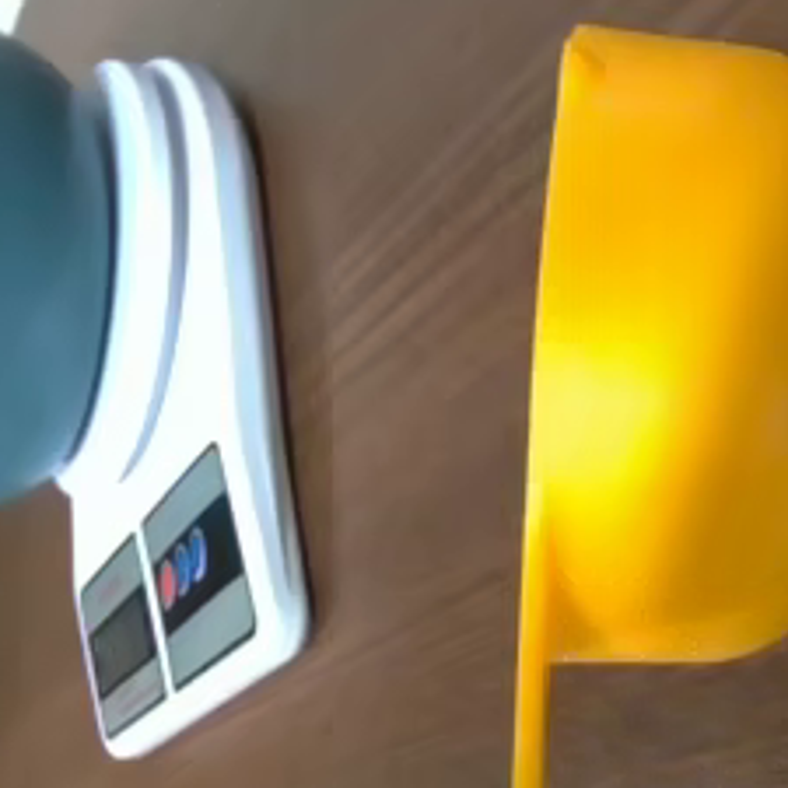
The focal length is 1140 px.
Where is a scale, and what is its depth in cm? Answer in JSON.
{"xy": [173, 478], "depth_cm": 33.6}
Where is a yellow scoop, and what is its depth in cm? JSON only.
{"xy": [709, 337], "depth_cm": 9.8}
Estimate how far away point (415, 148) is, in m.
0.277
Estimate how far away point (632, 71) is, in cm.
10.7
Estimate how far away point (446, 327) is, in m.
0.260
